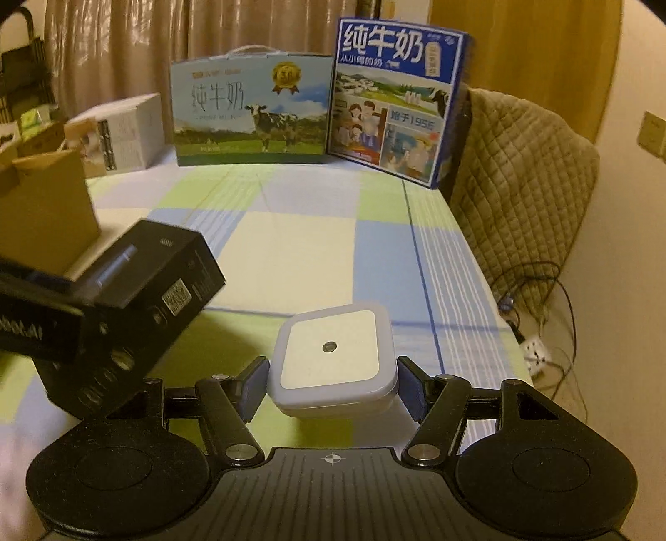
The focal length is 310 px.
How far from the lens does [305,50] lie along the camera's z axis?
3.454 ft

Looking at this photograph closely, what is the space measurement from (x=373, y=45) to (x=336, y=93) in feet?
0.387

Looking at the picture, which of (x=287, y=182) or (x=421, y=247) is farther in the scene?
(x=287, y=182)

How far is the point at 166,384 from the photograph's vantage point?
20.8 cm

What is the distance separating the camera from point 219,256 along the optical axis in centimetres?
32.4

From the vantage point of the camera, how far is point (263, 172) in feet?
1.606

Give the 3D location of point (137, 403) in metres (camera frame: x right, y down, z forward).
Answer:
(-0.055, 0.033, 0.071)

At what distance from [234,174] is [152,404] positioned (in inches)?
18.84

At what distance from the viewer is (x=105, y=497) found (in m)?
0.035

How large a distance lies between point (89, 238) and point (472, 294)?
1.567 feet

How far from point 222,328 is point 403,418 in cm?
16.5

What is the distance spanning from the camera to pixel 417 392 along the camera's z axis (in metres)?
0.100

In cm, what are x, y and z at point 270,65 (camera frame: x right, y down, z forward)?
(-9.6, -35.1, 39.6)

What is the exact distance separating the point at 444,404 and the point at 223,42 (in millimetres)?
1579

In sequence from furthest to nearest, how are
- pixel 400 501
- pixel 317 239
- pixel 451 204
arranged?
pixel 451 204
pixel 317 239
pixel 400 501

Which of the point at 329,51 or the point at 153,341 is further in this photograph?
the point at 329,51

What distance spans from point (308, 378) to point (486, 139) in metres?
0.602

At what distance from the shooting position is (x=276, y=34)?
3.363 ft

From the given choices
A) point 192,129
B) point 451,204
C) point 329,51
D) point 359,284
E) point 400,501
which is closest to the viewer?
point 400,501

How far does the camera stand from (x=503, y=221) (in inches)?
24.19

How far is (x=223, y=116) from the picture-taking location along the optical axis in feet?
1.469

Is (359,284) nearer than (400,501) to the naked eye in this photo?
No

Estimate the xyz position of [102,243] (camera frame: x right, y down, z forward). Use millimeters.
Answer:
(-300, -58, 325)
